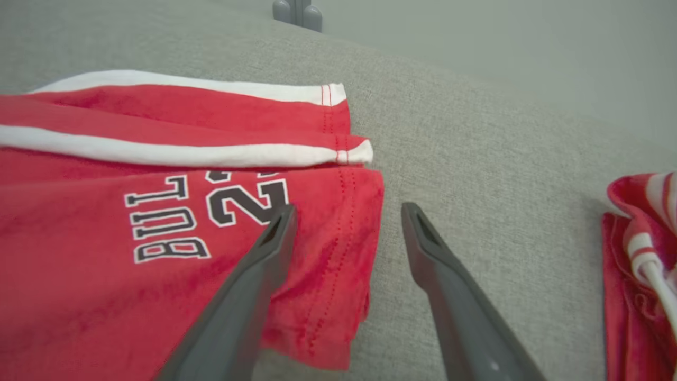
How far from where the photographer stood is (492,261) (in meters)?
0.140

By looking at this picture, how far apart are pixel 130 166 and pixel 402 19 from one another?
54.1 centimetres

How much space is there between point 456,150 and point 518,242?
2.71 inches

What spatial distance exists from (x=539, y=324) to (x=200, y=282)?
15.8 cm

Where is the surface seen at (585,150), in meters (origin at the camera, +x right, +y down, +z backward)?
(0.202, -0.032, -0.207)

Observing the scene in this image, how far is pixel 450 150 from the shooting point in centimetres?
17.9

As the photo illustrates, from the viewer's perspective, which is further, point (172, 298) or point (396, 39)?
point (396, 39)

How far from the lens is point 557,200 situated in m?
0.170

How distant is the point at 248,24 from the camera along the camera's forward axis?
9.41 inches

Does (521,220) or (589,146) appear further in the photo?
(589,146)

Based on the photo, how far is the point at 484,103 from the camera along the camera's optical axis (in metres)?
0.220

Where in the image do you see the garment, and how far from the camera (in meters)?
(106, 223), 0.098 meters

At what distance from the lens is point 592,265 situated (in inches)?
5.82

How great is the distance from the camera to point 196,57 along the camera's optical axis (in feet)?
0.641

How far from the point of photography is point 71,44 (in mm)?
186

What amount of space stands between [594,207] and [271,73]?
24.7cm

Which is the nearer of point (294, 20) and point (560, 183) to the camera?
point (560, 183)

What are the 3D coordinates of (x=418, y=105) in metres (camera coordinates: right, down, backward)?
(0.062, -0.065, -0.202)
